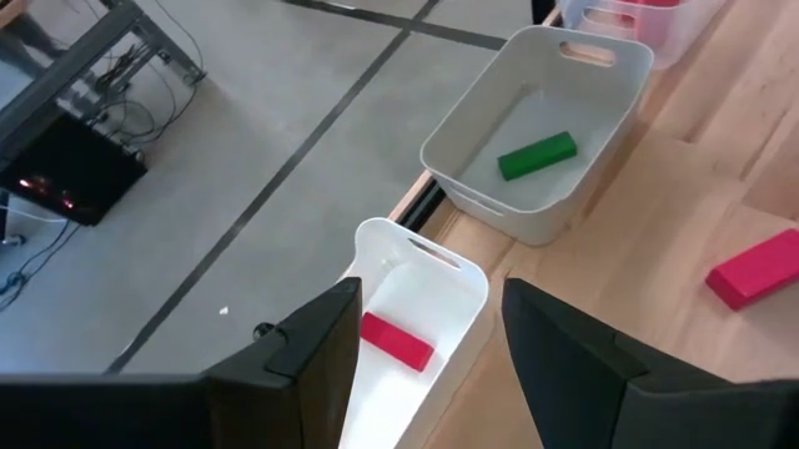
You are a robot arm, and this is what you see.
- To crop the green block located at (537, 155) out of the photo while keeping the crimson block located at (398, 342), which edge should you trim from: top or bottom?
= top
- Which direction should the green block located at (537, 155) be nudged, left or right, to bring it sideways toward the crimson block located at (398, 342) in the picture?
= left
- Does dragging the green block located at (537, 155) rightward take it away from the middle of the image?
= yes
